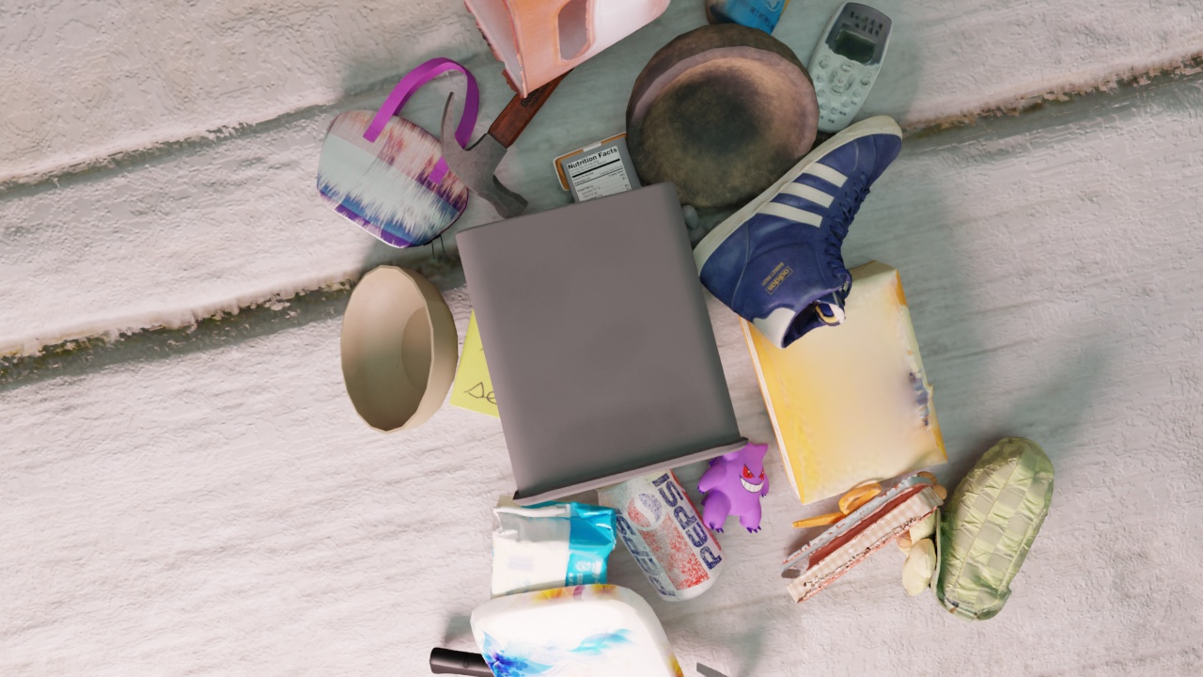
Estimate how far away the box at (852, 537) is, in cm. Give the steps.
Edge pixels: (786, 588), (941, 487)
True size ≈ 17.7 cm
Size in the image = √((941 - 786)² + (588 - 487)²) = 185 px
Focal length ≈ 860 px
Depth = focal length · true size / size in the image = 860 · 17.7 / 185 = 82.3 cm
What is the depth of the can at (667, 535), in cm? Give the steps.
Edge pixels: (629, 479), (702, 593)
True size ≈ 13.2 cm
Size in the image = √((702 - 629)² + (593 - 479)²) = 135 px
Depth = focal length · true size / size in the image = 860 · 13.2 / 135 = 84.1 cm
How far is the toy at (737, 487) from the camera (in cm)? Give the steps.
Edge pixels: (749, 442), (749, 532)
True size ≈ 8.8 cm
Size in the image = 532 - 442 = 90 px
Depth = focal length · true size / size in the image = 860 · 8.8 / 90 = 84.1 cm
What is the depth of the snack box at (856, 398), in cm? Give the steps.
Edge pixels: (853, 268), (914, 472)
True size ≈ 20.1 cm
Size in the image = √((914 - 853)² + (472 - 268)²) = 213 px
Depth = focal length · true size / size in the image = 860 · 20.1 / 213 = 81.2 cm
